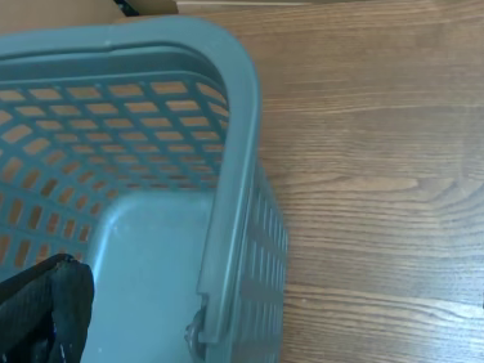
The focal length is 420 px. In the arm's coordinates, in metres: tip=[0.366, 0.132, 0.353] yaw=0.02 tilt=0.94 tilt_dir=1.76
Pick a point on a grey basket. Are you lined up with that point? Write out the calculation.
Grey basket: pixel (55, 148)
Where the gripper would land if lowered straight down: (365, 329)
Error right in the image ≈ -0.267 m
Error up in the image ≈ 0.150 m
Image right, in the arm's axes = (cos(yaw), sin(yaw)) = (cos(0.02), sin(0.02)) = (1.000, 0.020)
Image up, in the arm's axes = (-sin(yaw), cos(yaw)) = (-0.020, 1.000)
Move = error right × image right + error up × image up = -0.267 × (1.000, 0.020) + 0.150 × (-0.020, 1.000) = (-0.270, 0.145) m
Target = tip + move = (0.366, 0.132) + (-0.270, 0.145) = (0.096, 0.277) m
Length of the move = √((-0.270)² + 0.145²) = 0.306 m
Lined up (within 0.02 m)? 0.306 ≥ 0.02, so no
